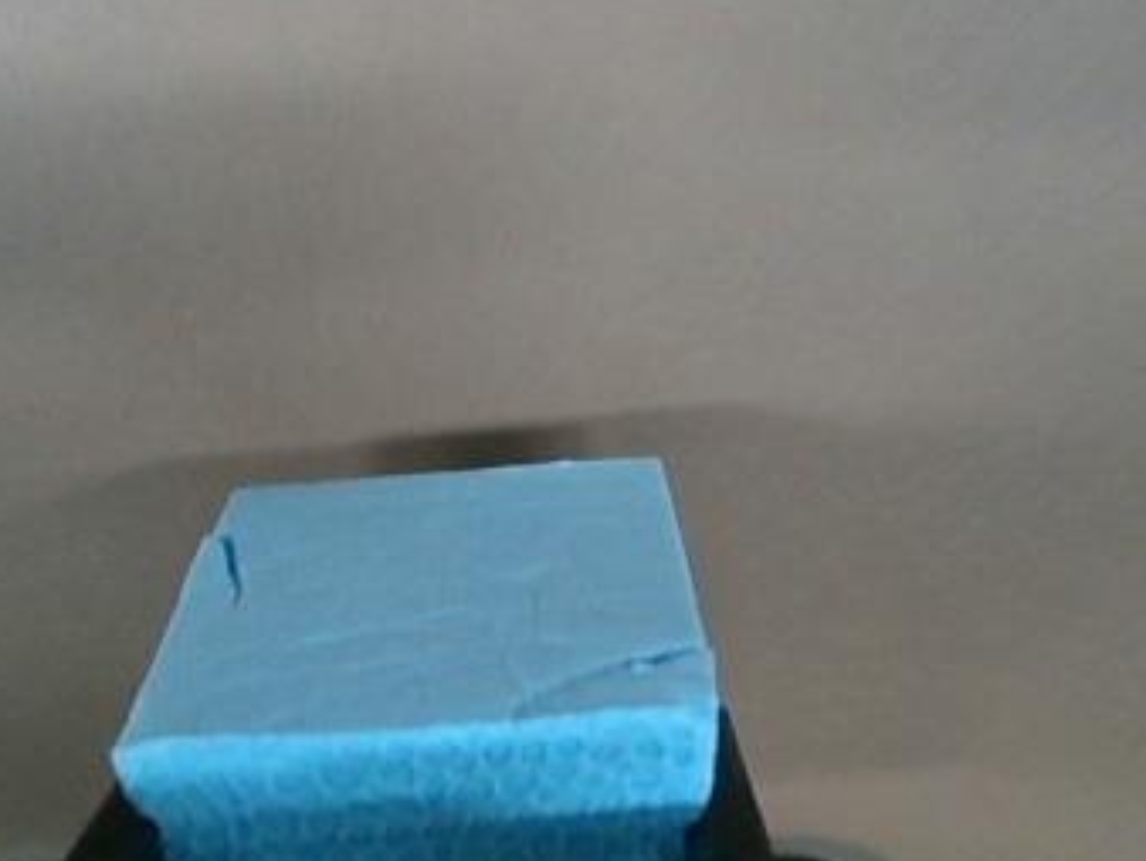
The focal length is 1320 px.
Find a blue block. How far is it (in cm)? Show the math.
Location: (422, 744)
Edge pixels: (123, 779), (710, 779)
Span in pixels = 710 − 123 = 587 px
Actual span ≈ 5.8 cm
Depth = focal length × actual span ÷ span in pixels = 1320 × 5.8 ÷ 587 = 13.0 cm
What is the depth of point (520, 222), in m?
0.20
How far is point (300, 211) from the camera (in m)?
0.20
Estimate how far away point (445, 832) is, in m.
0.13
